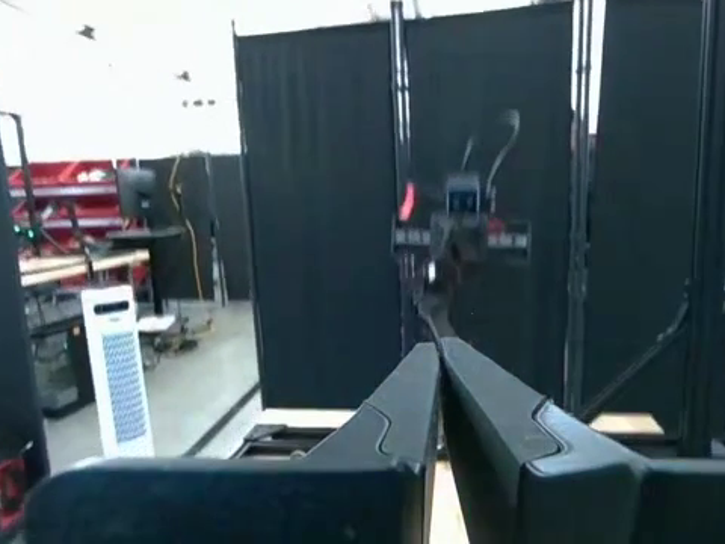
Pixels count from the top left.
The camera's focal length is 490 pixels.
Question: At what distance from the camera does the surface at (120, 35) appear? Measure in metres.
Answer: 3.47 m

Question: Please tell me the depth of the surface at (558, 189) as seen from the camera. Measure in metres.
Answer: 1.24 m

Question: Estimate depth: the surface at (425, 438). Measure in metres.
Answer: 0.06 m

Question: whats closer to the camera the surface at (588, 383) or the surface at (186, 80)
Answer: the surface at (588, 383)

